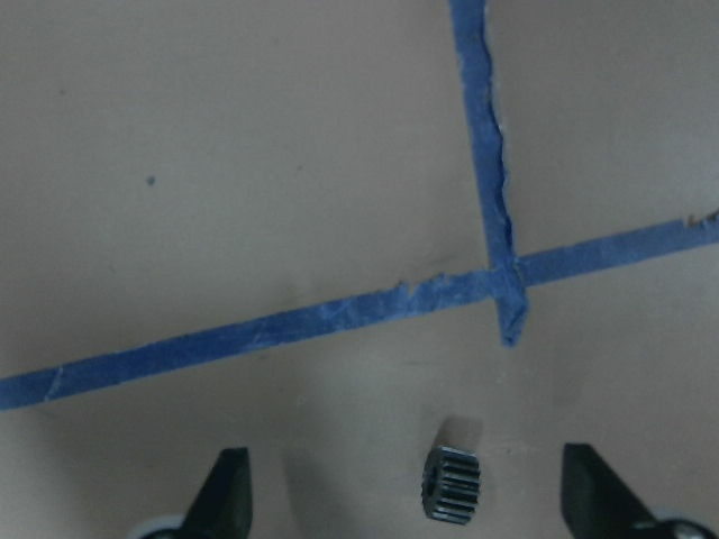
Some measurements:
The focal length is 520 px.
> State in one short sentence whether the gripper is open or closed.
The gripper is open.
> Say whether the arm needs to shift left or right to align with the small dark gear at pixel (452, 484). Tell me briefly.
Looks like right.
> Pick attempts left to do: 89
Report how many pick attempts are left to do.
89 pick attempts
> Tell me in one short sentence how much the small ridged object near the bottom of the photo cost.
The photo can't show what it cost.
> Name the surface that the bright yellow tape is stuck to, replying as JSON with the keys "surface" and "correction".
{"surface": "plain greyish surface", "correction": "the tape is blue, not yellow"}
